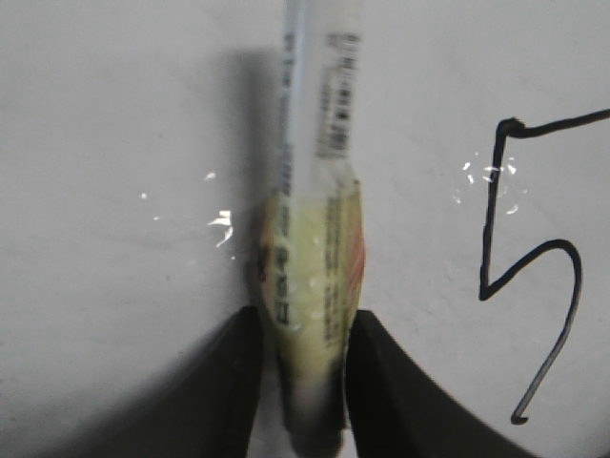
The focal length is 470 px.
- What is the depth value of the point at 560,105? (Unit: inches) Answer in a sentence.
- The distance from the camera to the point at 560,105 is 6.6 in.
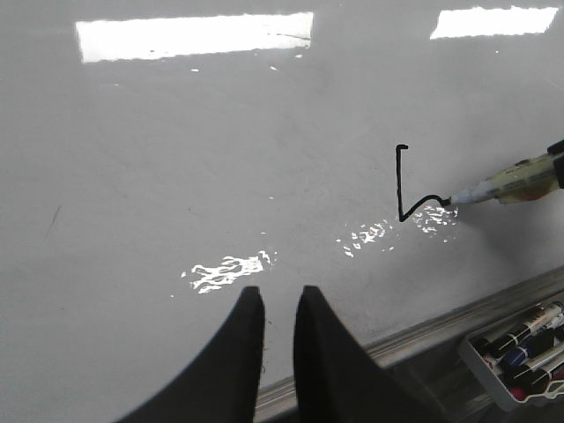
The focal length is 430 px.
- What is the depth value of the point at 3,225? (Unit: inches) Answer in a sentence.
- The distance from the camera to the point at 3,225 is 8.9 in.
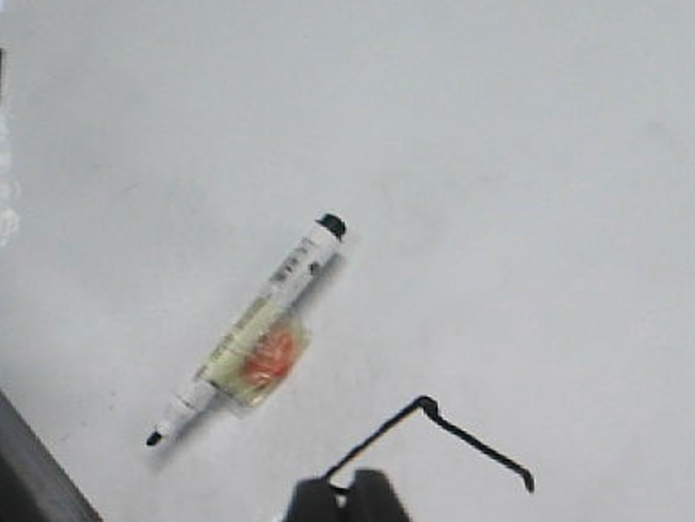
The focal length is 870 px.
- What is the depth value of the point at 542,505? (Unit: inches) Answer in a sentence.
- The distance from the camera to the point at 542,505 is 12.4 in.
